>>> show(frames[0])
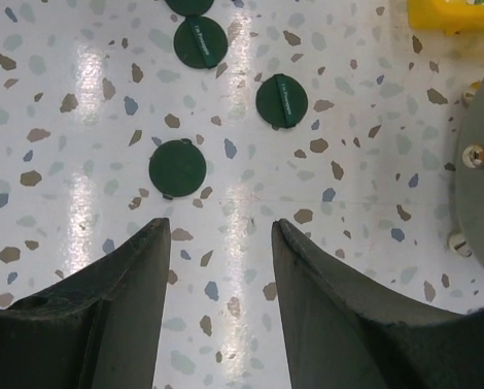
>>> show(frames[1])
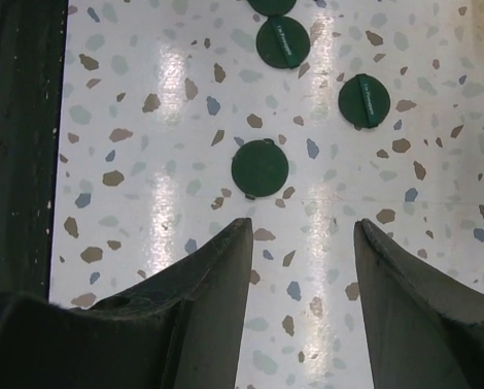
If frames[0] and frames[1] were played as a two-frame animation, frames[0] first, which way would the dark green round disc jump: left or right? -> right
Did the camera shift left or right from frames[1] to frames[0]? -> right
